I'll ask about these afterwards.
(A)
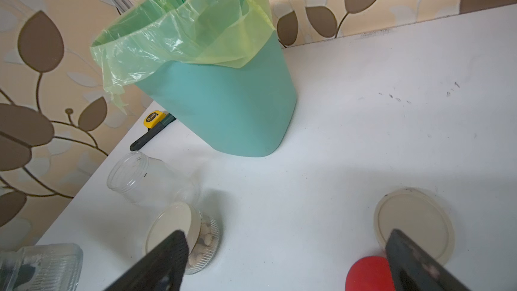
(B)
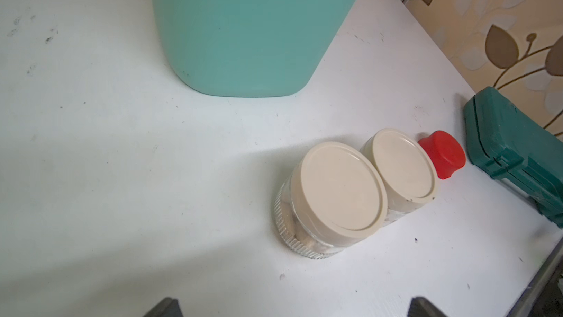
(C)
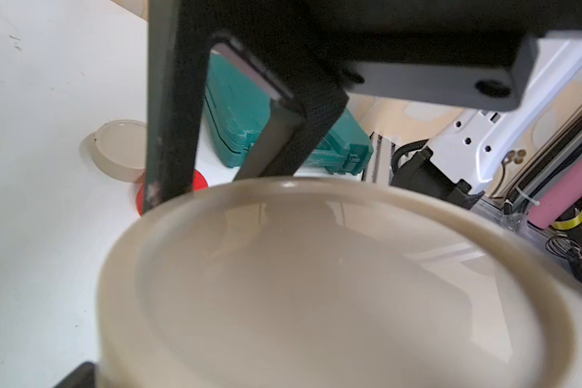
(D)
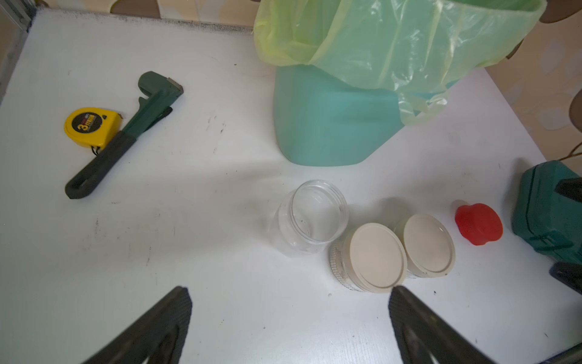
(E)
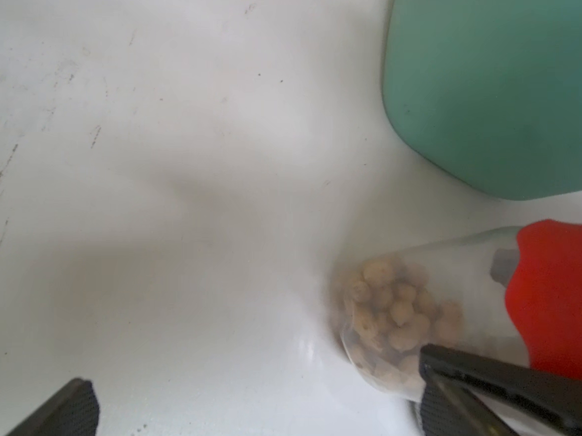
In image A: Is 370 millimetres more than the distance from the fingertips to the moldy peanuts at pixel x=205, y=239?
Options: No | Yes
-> Yes
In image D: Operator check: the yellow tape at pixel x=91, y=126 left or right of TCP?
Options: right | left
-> left
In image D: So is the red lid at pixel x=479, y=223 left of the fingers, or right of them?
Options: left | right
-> right
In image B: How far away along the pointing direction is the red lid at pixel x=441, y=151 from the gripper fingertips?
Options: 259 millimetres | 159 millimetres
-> 259 millimetres
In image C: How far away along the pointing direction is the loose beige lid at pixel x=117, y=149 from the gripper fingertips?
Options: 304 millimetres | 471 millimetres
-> 304 millimetres
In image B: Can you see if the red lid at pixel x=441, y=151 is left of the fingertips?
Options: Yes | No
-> No
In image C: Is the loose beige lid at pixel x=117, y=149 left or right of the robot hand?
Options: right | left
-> left
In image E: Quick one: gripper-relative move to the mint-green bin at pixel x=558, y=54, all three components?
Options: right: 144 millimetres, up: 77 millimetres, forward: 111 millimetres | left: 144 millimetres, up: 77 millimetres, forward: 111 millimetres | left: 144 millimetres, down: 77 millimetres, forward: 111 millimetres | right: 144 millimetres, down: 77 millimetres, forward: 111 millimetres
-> right: 144 millimetres, up: 77 millimetres, forward: 111 millimetres
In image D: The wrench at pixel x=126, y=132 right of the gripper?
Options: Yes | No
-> No
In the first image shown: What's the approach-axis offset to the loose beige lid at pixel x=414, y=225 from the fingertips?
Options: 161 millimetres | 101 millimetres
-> 101 millimetres
